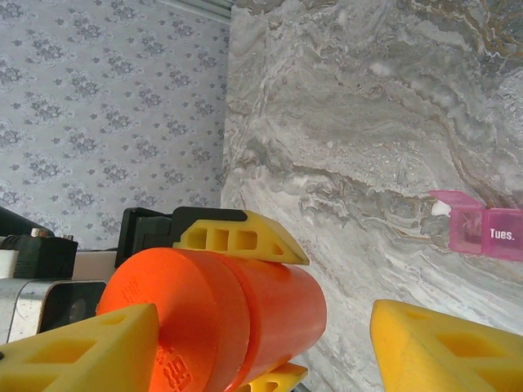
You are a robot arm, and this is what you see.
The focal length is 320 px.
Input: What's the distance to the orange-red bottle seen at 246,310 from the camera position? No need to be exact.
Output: 0.10 metres.
